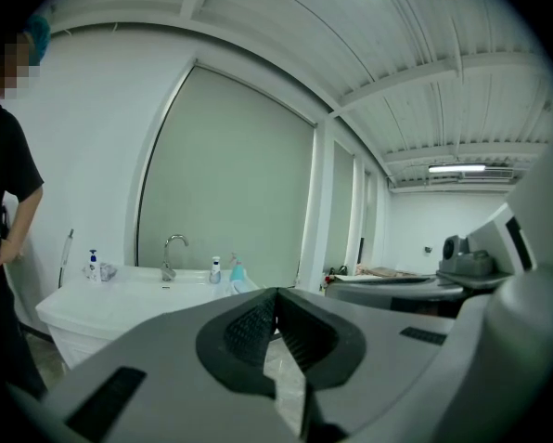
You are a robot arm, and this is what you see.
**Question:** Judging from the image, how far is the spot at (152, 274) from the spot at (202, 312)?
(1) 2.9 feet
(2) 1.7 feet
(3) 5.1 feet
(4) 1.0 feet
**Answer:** 1

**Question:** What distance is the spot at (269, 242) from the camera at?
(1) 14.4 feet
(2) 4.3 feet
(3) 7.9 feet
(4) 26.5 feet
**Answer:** 2

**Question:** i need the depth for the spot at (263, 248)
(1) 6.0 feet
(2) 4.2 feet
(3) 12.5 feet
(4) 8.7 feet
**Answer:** 2

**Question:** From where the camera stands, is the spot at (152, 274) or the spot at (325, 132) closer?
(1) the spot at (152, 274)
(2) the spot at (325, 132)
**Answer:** 1

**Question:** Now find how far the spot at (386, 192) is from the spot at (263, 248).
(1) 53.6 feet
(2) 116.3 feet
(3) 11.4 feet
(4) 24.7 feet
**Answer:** 3

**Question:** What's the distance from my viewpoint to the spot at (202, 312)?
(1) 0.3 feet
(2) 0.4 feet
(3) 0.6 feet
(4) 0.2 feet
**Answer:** 4

